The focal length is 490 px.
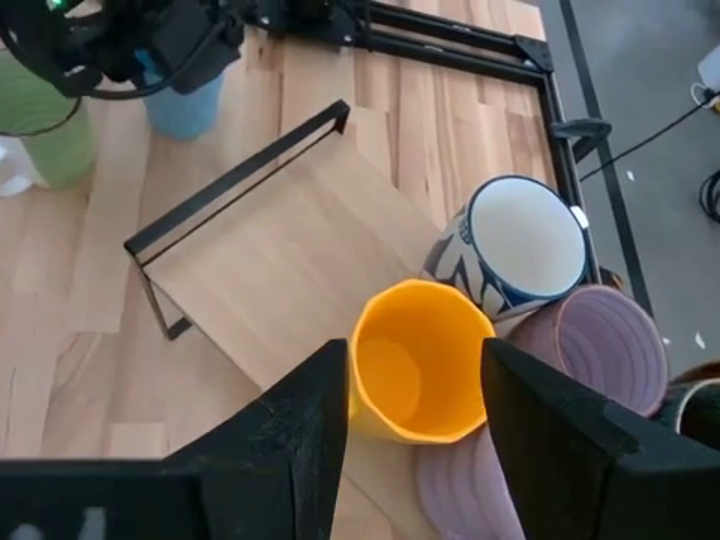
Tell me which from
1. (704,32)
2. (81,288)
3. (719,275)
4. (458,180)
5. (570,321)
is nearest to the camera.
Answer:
(570,321)

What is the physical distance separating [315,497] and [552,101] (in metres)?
0.774

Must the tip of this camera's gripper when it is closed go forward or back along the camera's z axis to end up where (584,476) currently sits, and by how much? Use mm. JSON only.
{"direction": "back", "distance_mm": 46}

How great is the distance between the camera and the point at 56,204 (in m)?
0.474

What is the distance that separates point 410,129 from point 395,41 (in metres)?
0.138

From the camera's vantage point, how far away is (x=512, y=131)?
695 millimetres

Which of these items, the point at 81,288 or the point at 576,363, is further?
the point at 81,288

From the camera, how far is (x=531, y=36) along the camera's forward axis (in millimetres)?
784

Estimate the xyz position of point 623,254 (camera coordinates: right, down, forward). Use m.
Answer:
(1.027, -0.061, 1.858)

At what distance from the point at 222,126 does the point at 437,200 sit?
0.882 feet

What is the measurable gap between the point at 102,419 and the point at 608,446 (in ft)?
1.479

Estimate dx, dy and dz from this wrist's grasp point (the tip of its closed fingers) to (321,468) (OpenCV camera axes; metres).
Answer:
(-0.020, 0.012, -0.033)

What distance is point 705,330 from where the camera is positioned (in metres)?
1.830

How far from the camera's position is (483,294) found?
0.301 meters

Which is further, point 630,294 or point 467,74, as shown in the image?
point 630,294

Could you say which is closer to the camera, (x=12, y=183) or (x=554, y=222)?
(x=554, y=222)

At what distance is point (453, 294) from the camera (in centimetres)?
28.0

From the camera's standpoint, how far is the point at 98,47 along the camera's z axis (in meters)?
0.362

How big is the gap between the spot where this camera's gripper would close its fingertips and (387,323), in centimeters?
20.5

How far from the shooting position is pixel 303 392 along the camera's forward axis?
77 millimetres

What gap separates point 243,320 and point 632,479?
0.310 metres

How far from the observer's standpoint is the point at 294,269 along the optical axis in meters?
0.367

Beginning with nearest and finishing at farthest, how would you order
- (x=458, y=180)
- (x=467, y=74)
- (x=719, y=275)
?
(x=458, y=180)
(x=467, y=74)
(x=719, y=275)

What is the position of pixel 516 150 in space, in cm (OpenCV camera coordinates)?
(22.3, -16.8, 68.2)

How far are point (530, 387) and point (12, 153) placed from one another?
0.463 m

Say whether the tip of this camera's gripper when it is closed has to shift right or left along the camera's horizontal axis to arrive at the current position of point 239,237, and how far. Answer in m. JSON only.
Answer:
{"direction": "left", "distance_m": 0.102}

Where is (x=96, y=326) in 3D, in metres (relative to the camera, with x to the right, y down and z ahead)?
(-0.238, 0.051, 0.445)
